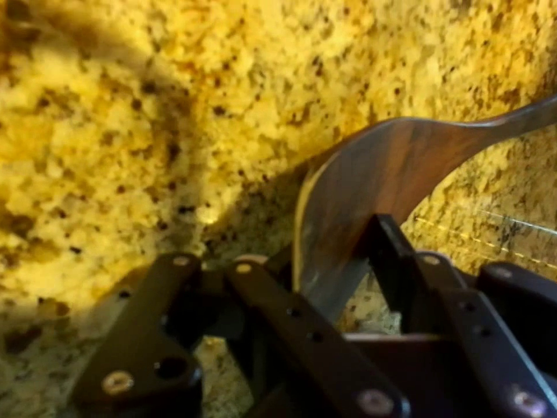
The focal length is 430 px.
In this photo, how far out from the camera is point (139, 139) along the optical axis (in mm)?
133

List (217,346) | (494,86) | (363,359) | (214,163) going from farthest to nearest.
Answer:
(494,86) → (214,163) → (217,346) → (363,359)

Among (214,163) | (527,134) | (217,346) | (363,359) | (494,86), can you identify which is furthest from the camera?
(527,134)

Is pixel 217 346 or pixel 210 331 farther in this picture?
pixel 217 346

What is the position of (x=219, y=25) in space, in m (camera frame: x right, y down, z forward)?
(-0.019, -0.060, 0.139)

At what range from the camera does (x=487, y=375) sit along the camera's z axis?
7.4 centimetres

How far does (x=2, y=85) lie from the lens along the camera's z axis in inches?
4.31

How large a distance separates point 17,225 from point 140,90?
5.3 cm

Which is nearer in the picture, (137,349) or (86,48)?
(137,349)

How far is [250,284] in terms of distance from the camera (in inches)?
4.47

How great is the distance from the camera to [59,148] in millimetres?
121

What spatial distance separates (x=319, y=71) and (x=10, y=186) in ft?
0.372

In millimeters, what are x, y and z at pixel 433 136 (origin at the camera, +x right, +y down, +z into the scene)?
(65, -30, 179)

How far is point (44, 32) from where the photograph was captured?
4.41 inches

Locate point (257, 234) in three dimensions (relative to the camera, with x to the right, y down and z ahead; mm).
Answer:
(-8, 10, 170)

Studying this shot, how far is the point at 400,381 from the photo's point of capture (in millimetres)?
84

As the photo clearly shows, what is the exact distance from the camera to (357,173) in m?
0.156

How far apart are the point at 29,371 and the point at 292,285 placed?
0.088m

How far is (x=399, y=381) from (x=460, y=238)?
196mm

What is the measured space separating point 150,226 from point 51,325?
4.3 cm

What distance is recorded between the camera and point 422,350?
0.304 ft

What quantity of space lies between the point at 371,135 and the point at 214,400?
0.126 meters

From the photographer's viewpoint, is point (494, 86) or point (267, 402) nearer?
point (267, 402)
